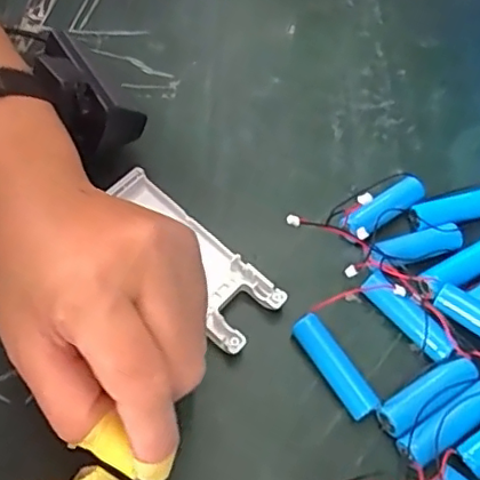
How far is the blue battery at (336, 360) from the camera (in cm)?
29.6
